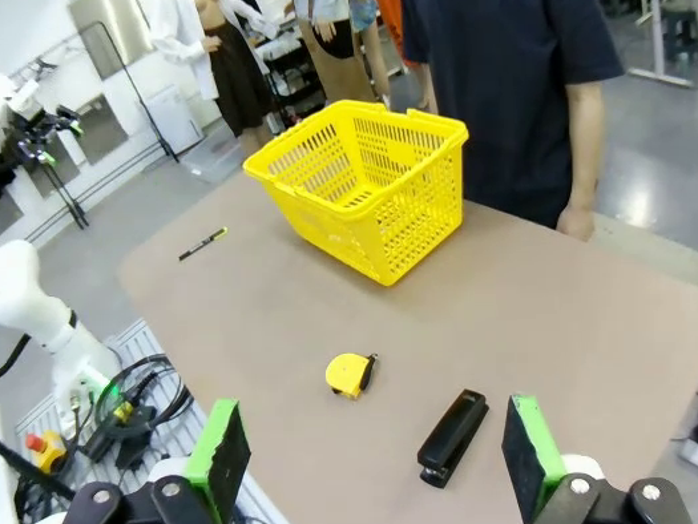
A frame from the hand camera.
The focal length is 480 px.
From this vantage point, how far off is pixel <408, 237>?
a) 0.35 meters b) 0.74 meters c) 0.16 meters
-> b)
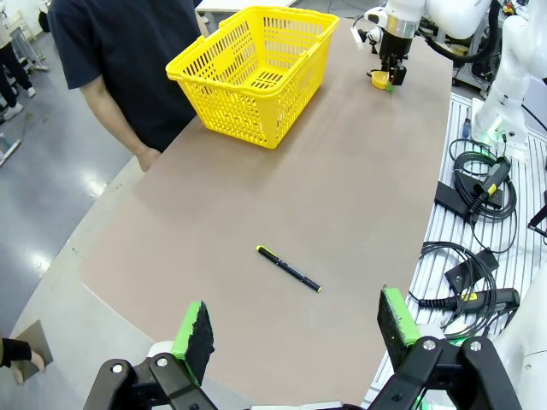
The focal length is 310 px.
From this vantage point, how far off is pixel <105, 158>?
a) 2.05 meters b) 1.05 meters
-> a)
